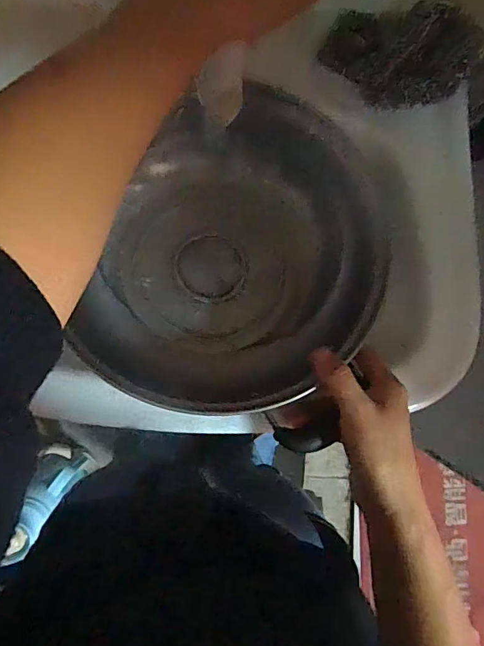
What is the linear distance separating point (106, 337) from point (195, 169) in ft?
0.550

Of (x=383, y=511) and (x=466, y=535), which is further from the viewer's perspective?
(x=466, y=535)

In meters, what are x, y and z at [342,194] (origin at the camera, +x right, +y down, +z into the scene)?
(0.088, -0.113, 0.416)

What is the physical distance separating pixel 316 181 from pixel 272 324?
0.437 feet

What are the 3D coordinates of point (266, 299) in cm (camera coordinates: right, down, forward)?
(2.2, -2.2, 43.5)

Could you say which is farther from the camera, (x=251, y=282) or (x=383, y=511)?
(x=251, y=282)

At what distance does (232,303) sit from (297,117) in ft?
0.563

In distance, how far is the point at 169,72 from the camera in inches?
8.28

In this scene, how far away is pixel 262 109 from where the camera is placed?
0.408 metres

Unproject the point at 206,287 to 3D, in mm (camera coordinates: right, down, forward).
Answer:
(-33, -33, 431)

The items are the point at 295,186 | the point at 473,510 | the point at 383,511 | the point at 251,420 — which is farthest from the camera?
the point at 473,510

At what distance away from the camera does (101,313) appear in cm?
40.0

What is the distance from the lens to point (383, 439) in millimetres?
311

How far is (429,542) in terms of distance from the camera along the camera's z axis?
0.298m

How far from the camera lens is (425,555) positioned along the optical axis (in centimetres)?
29.5

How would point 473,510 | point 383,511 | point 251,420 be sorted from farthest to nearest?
point 473,510, point 251,420, point 383,511

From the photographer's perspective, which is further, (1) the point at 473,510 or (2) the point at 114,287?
(1) the point at 473,510

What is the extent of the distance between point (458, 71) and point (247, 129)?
17.3cm

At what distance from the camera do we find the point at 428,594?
0.291 meters

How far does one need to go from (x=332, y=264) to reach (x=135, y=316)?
17.8 cm

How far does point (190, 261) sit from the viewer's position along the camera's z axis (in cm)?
43.1

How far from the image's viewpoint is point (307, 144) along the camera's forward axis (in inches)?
16.28

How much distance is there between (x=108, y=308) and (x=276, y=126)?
21.5cm
